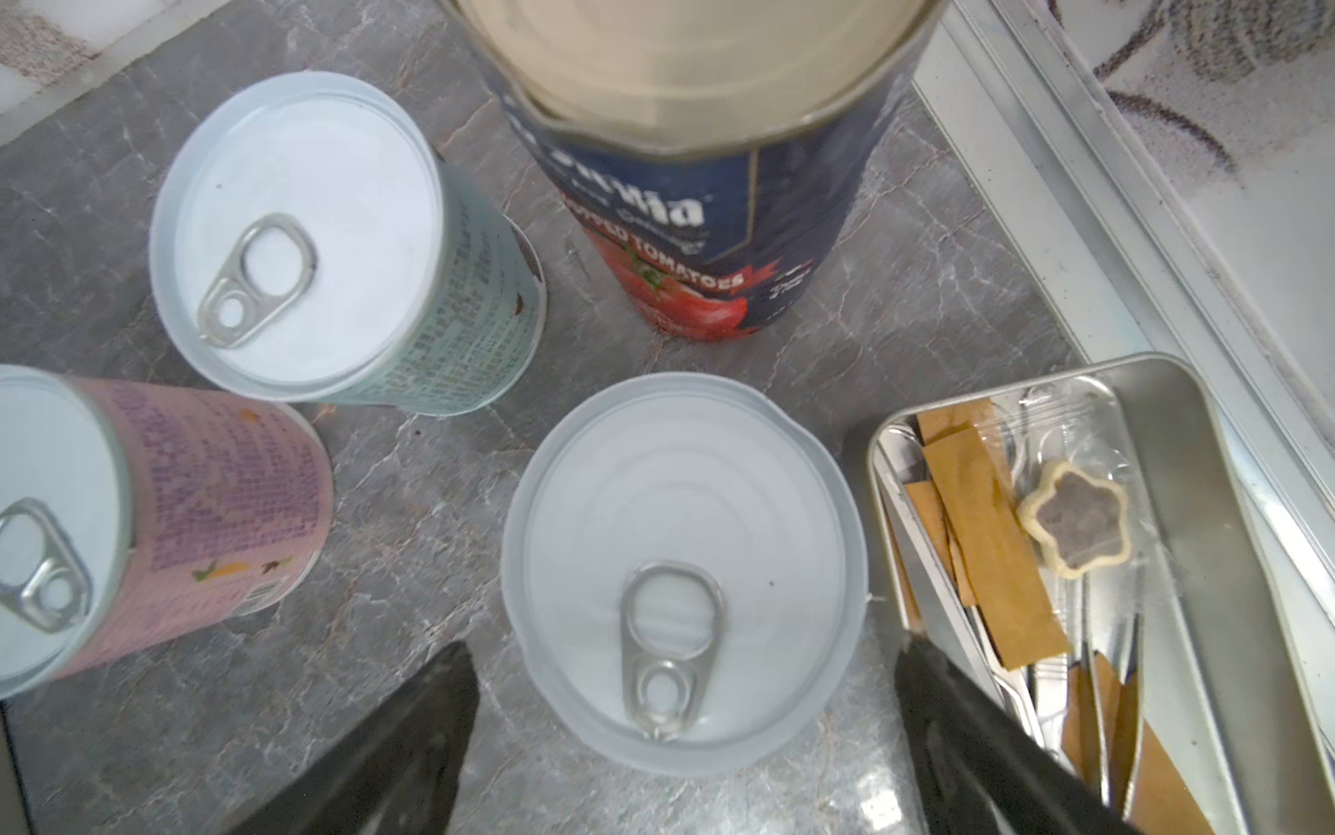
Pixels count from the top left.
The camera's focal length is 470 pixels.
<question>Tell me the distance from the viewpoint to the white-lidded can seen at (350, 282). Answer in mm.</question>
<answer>111 mm.</answer>
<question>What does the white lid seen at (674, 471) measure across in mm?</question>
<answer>74 mm.</answer>
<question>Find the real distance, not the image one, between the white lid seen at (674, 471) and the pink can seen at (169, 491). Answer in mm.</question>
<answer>133 mm.</answer>
